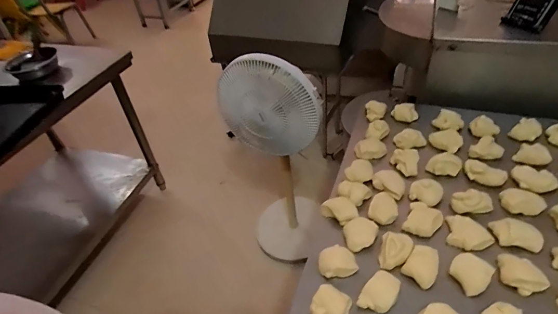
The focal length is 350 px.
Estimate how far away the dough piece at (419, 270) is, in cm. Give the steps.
Edges: (435, 248), (415, 281)
Actual span ~ 6.6 cm
Span in pixels = sqrt((435 - 415)**2 + (281 - 248)**2) = 39 px
Depth = focal length * actual span / span in pixels = 350 * 6.6 / 39 = 59.2 cm
